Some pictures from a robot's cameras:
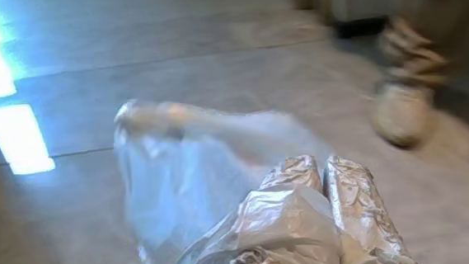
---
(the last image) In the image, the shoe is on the right.
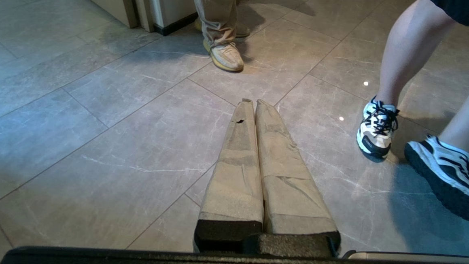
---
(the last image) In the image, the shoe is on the right.
